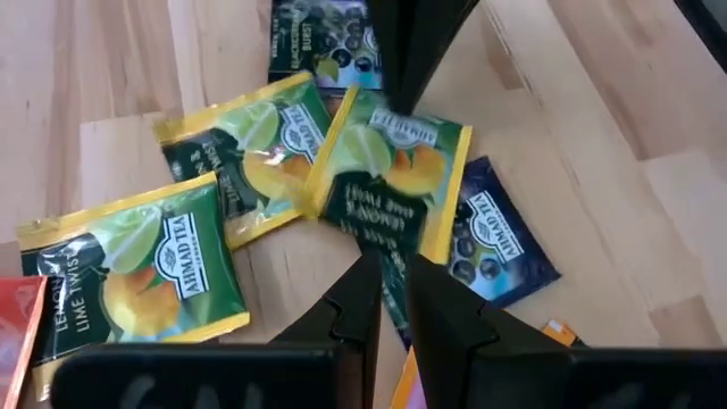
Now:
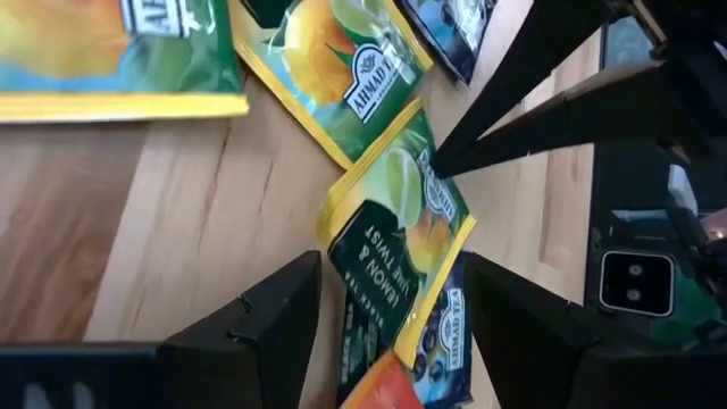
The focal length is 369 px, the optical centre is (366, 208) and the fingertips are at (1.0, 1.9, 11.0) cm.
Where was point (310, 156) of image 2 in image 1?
[299, 228]
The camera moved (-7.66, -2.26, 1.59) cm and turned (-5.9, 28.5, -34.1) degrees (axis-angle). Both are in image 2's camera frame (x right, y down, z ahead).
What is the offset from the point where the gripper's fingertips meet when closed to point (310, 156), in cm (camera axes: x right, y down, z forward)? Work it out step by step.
In image 1: (299, 228)
Lens distortion: small
Corrected for the turn = (299, 228) rotated by (5.9, -28.5, 34.1) degrees = (95, 76)
Shift in x = 95 − 310 = -215 px
Pixels from centre = 95 − 366 = -271 px
Depth = (focal length × move right − pixels from centre × move ahead) ÷ shift = (369 × (-7.66) − (-271) × 1.59) ÷ (-215) = (-2826.54 − (-430.89)) ÷ (-215) = -2395.65 ÷ (-215) = 11.1 cm
Right of the camera = (x − centre x) × depth ÷ focal length = (310 − 366) × 11.1 ÷ 369 = -1.7 cm
Down from the camera = (y − centre y) × depth ÷ focal length = (156 − 208) × 11.1 ÷ 369 = -1.6 cm
Offset = (right, down, depth) − fingertips = (-1.7, -1.6, 11.1) − (1.0, 1.9, 11.0) = (-2.7, -3.5, 0.1) cm
Would the fingertips close on that exact spot? no
